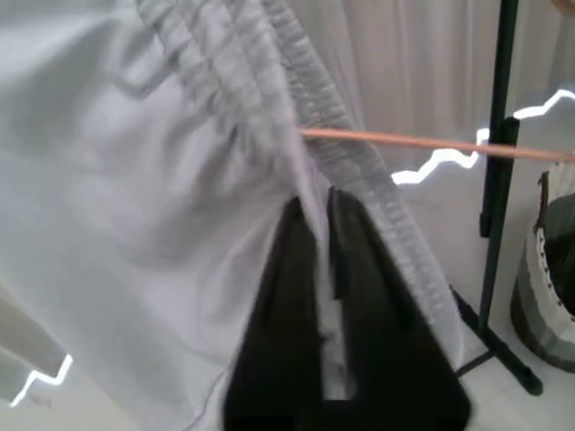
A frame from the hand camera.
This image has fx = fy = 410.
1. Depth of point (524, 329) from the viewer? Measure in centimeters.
106.7 cm, roughly.
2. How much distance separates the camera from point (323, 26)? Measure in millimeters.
Somewhere near 1118 mm.
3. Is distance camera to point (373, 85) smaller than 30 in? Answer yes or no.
no
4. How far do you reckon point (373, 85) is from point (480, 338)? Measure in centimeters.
Around 83.4 cm, point to point.
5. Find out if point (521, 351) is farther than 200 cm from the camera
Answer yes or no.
no
